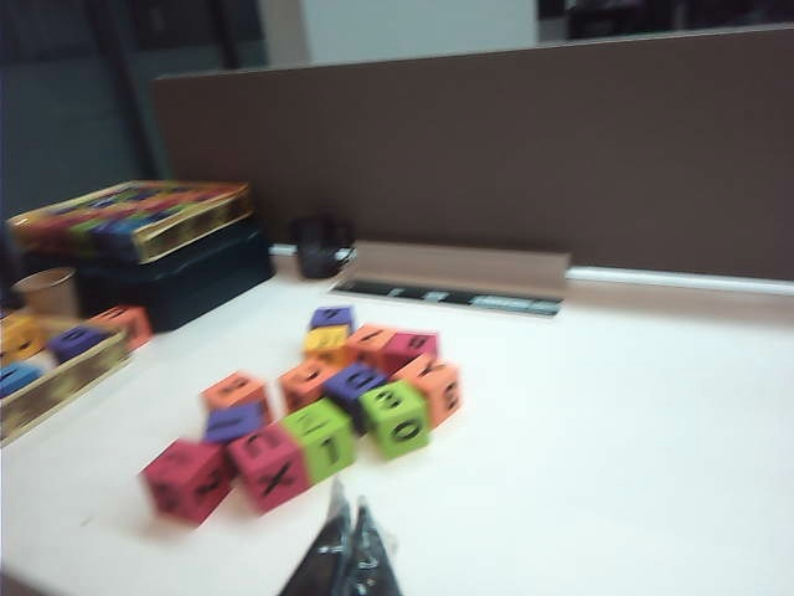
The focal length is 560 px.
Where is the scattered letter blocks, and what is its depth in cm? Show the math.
Location: (325, 407)
Endpoints: (308, 406), (340, 469)
Apparent size = √((340 - 308)² + (469 - 406)²) = 71 px
Actual size ≈ 6.8 cm
Distance from the camera = focal length · actual size / apparent size = 560 · 6.8 / 71 = 53.6 cm
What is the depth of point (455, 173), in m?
0.88
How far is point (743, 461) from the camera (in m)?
0.50
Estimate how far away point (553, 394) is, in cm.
62.1
